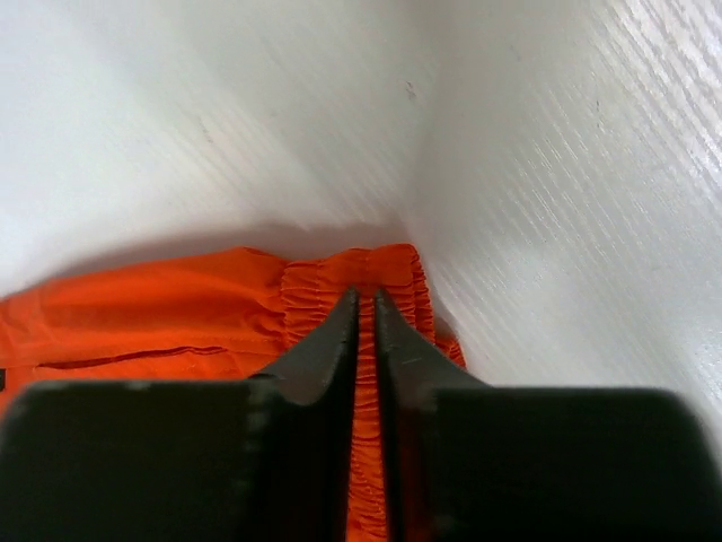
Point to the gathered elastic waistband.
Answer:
(389, 271)

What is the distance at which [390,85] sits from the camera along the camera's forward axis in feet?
0.507

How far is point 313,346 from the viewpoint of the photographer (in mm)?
104

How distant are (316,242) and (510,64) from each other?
0.099 metres

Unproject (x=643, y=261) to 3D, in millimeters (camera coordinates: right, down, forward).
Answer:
(94, 1, 151)

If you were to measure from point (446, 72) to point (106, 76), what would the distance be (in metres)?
0.150

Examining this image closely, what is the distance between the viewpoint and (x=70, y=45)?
0.629 ft

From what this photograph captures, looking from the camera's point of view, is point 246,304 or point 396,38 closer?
point 396,38

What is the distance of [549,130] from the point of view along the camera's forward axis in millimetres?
144

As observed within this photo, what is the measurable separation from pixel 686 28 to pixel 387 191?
0.328 ft

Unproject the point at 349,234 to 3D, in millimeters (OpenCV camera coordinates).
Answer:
(-10, -11, 181)

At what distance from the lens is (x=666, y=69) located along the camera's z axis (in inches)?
4.96

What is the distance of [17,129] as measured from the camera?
224 millimetres

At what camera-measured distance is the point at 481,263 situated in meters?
0.170

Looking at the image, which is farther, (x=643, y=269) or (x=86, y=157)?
(x=86, y=157)

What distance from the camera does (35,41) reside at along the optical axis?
197 mm

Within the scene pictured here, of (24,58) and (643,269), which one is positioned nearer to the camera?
(643,269)

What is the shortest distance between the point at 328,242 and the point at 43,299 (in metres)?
0.189
